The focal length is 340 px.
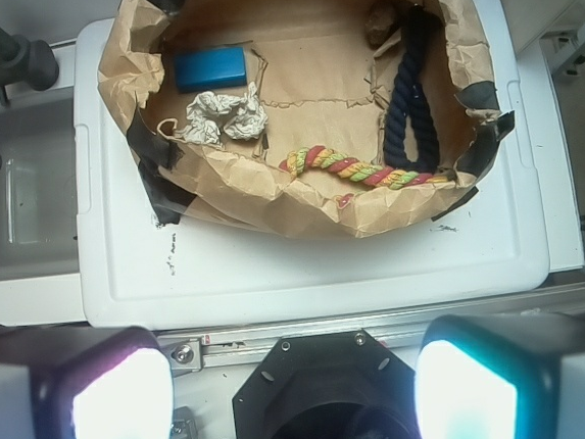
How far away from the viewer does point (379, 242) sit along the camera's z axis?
0.296m

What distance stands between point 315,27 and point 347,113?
87 millimetres

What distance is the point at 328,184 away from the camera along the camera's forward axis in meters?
0.294

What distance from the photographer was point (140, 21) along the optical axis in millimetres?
201

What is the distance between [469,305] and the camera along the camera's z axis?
29.3 centimetres

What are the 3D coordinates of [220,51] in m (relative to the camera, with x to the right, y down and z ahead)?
(-0.064, -0.149, 0.296)

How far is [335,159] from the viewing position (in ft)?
0.955

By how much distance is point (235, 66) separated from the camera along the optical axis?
0.295 m

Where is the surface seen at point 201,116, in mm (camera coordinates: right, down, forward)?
(-75, -84, 275)

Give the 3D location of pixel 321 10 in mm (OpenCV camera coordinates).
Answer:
(26, -190, 302)

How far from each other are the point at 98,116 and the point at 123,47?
0.435 feet

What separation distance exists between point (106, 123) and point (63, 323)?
0.195 meters

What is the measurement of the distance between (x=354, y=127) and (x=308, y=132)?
0.041 meters

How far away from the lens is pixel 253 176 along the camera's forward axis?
0.623ft

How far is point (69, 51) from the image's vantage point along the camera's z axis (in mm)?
327

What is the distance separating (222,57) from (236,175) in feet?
0.529

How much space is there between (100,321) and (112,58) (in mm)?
219

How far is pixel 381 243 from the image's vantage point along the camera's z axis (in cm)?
29.6
